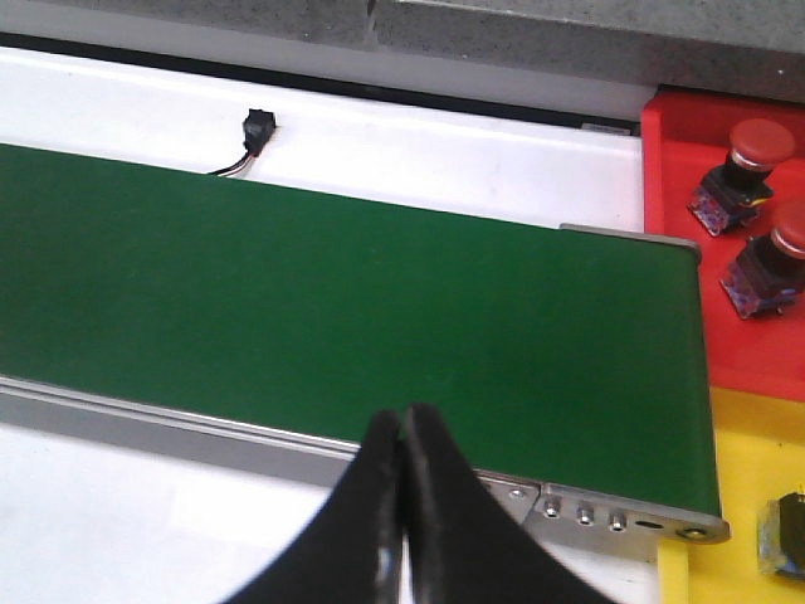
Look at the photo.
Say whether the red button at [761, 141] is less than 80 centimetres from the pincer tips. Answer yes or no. yes
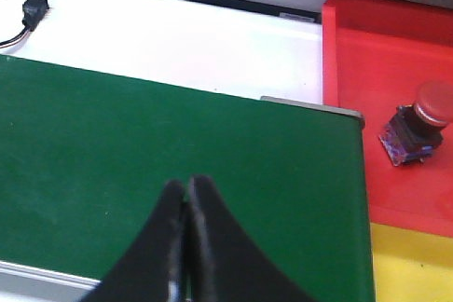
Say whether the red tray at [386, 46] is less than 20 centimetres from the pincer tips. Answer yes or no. no
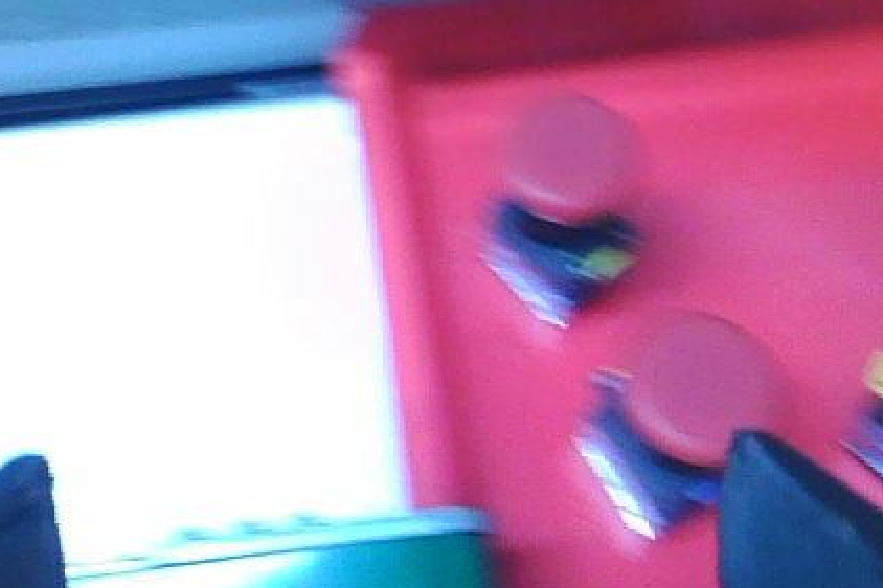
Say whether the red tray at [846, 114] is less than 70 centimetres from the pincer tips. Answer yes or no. yes
